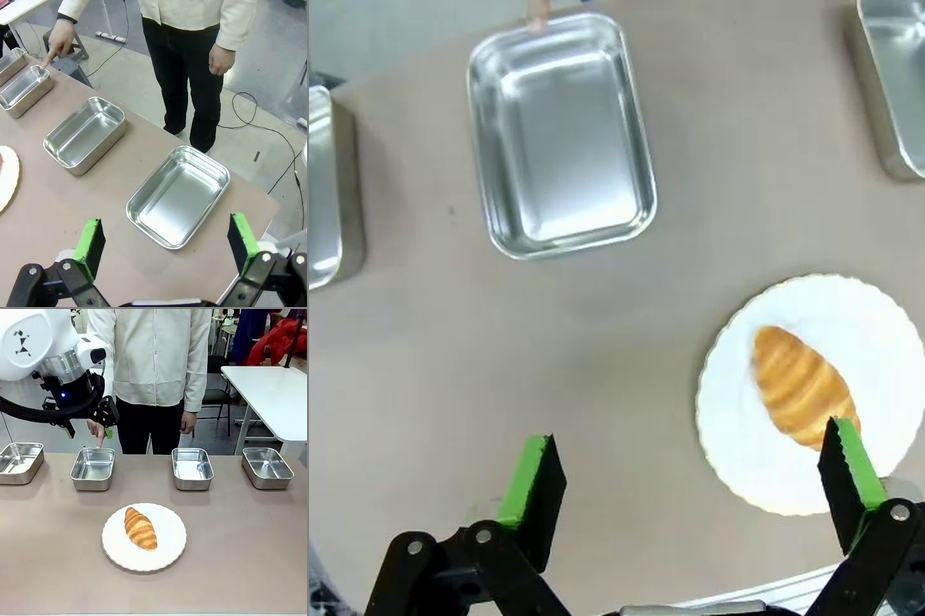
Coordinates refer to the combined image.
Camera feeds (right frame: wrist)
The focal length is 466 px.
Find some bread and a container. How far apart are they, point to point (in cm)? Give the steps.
Bread: at (802, 386), depth ≈ 35.8 cm
Container: at (562, 135), depth ≈ 37.2 cm
Gap across the image ≈ 28.9 cm
Depth gap = 37.2 - 35.8 = 1.4 cm
Total distance = √(gap across the image² + depth gap²) = √(28.9² + 1.4²) = 28.9 cm
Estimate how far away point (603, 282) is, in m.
0.390
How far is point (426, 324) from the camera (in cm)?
39.1
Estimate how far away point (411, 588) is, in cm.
7.5
